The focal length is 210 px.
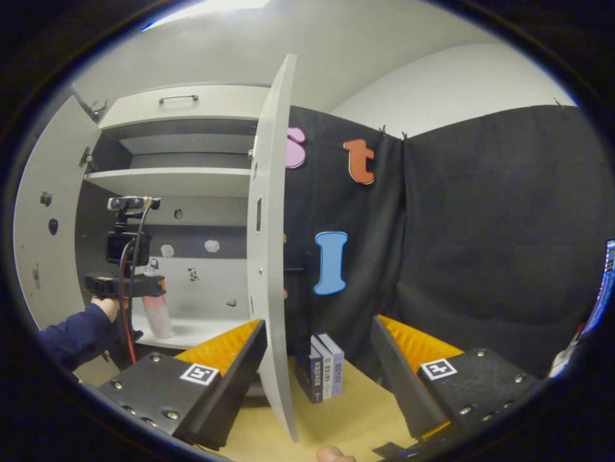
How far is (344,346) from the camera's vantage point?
814mm

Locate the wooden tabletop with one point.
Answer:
[346,417]

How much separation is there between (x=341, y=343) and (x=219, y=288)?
0.614 meters

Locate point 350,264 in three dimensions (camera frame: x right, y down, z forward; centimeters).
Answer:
(18.2, 16.1, 84.3)

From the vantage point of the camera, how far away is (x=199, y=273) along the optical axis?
0.613m

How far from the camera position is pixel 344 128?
89.1 cm

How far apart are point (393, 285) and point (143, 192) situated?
1.071 m

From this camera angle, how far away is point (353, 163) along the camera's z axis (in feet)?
2.810

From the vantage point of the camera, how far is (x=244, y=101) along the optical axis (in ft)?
1.339

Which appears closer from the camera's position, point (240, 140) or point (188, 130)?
point (188, 130)

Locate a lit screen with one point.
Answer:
(610, 276)

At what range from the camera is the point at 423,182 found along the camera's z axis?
2.701 feet

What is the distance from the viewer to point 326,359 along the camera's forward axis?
470 millimetres

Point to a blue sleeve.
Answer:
[75,333]

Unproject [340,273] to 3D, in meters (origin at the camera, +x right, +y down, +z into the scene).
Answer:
(0.136, 0.198, 0.830)

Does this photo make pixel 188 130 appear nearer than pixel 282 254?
No

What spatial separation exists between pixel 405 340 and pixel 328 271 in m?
0.725

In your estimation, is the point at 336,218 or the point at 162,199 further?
the point at 336,218

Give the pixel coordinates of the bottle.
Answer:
(158, 317)

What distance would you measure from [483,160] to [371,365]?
3.982 ft

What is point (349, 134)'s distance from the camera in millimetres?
889
